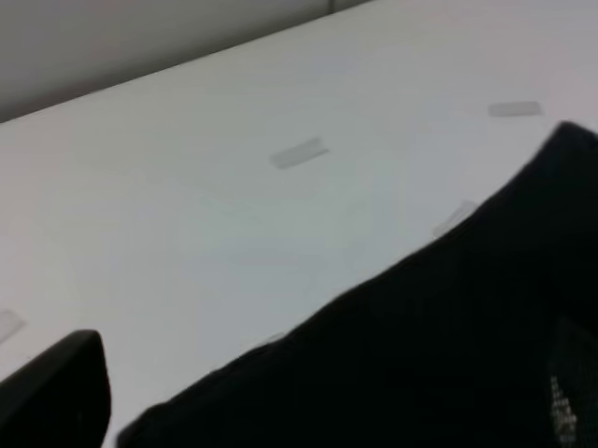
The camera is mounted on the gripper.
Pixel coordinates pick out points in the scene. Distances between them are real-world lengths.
Question: What's the spatial distance between the spot at (259, 173) and the spot at (495, 147)?
Answer: About 12.4 centimetres.

Question: Kindly provide the distance between the spot at (215, 318) and the spot at (422, 106).
Answer: About 17.3 centimetres.

Question: what depth is the spot at (215, 318) at
Answer: About 21.8 centimetres.

Question: So how far away from us is the spot at (259, 173) in this picture?
Answer: About 27.6 centimetres.

